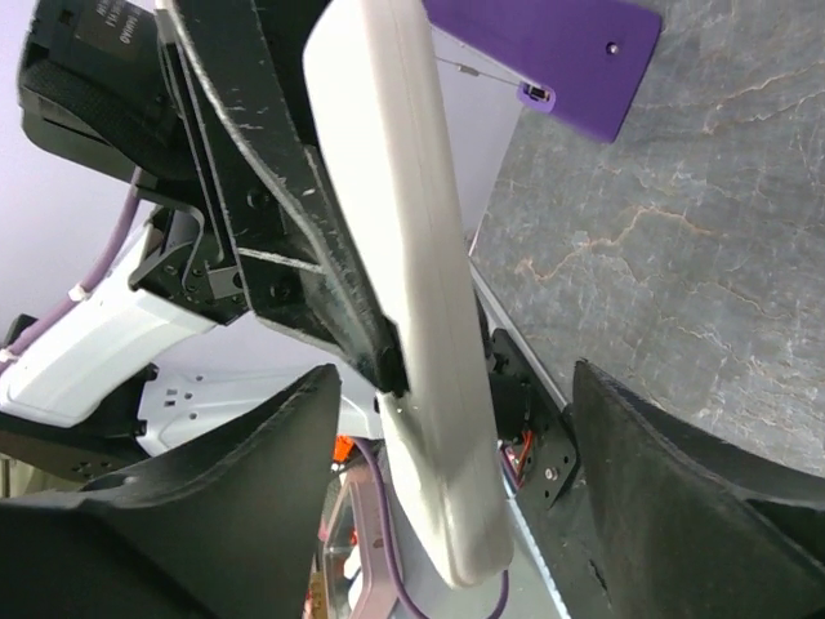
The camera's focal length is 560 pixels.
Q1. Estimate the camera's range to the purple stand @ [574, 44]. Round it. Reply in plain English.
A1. In camera coordinates, the purple stand has a depth of 44 centimeters.

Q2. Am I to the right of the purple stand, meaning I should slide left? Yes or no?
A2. no

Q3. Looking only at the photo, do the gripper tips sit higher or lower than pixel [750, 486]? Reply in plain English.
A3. In the photo, the gripper tips appear higher than pixel [750, 486].

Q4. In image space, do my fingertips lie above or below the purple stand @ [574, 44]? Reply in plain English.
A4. In the image, the fingertips are below the purple stand @ [574, 44].

